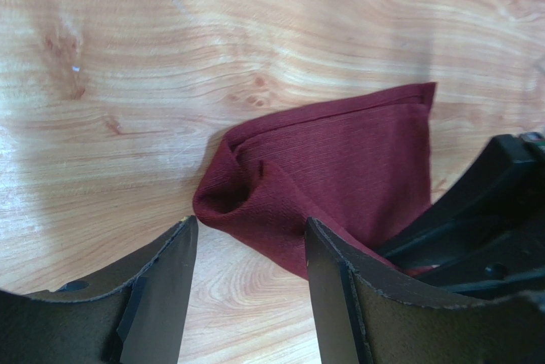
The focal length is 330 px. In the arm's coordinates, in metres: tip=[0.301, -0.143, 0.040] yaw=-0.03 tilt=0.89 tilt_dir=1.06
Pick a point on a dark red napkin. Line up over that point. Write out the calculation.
Dark red napkin: pixel (325, 161)
Spot straight below the gripper: (240, 222)
Offset right in the image: about 0.068 m
Offset up in the image: about 0.028 m
Image right, in the arm's axes = (cos(yaw), sin(yaw)) = (cos(-0.03), sin(-0.03)) = (1.000, -0.030)
Image up, in the arm's axes = (-sin(yaw), cos(yaw)) = (0.030, 1.000)
Move = offset right * image right + offset up * image up = 0.068 * (1.000, -0.030) + 0.028 * (0.030, 1.000) = (0.069, 0.026) m
Target = tip + move = (0.301, -0.143) + (0.069, 0.026) = (0.370, -0.117) m
Length of the move = sqrt(0.069^2 + 0.026^2) = 0.074 m
Lined up before the move (within 0.02 m)? 0.074 >= 0.02, so no
